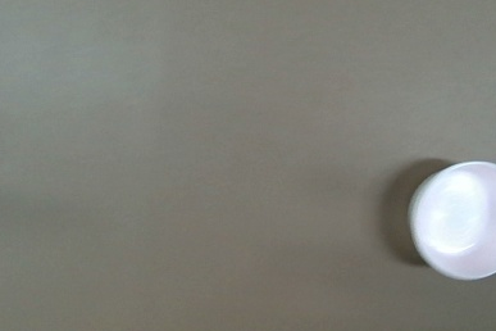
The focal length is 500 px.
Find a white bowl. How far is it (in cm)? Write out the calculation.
Pixel: (471, 211)
Edges: (470, 162), (470, 279)
Apparent size = 279 - 162 = 117 px
Physical size: about 12.0 cm
Depth = focal length * physical size / apparent size = 500 * 12.0 / 117 = 51.3 cm
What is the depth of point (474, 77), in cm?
52.6
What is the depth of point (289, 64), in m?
0.505
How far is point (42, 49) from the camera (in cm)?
48.0
